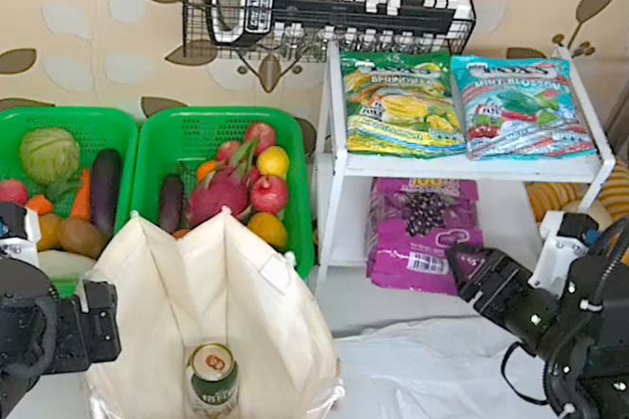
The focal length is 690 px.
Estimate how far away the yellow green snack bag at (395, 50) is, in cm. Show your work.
Physical span ~ 13.1 cm
Opposite edges: (341, 51), (449, 50)
Span in pixels = sqrt((449 - 341)**2 + (51 - 50)**2) = 108 px
Depth = focal length * physical span / span in pixels = 690 * 13.1 / 108 = 83.7 cm
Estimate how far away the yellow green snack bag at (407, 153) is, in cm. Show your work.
Physical span ~ 13.0 cm
Opposite edges: (348, 153), (466, 153)
Span in pixels = 466 - 348 = 118 px
Depth = focal length * physical span / span in pixels = 690 * 13.0 / 118 = 76.0 cm
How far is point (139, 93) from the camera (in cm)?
115.5
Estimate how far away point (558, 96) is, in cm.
78.7
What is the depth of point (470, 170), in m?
0.757
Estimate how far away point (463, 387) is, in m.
0.942
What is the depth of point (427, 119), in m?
0.768
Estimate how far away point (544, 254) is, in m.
0.727
